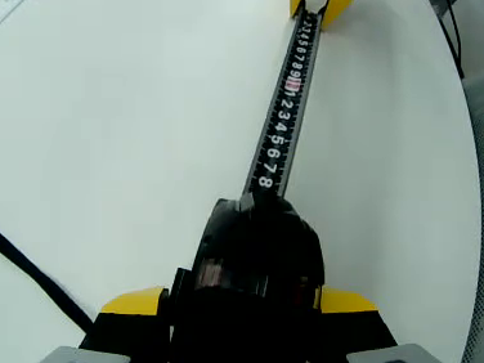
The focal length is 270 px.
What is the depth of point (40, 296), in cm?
11.8
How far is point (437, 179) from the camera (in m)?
0.205
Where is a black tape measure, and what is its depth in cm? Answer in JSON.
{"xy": [285, 116], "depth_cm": 19.5}
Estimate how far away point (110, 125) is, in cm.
17.3
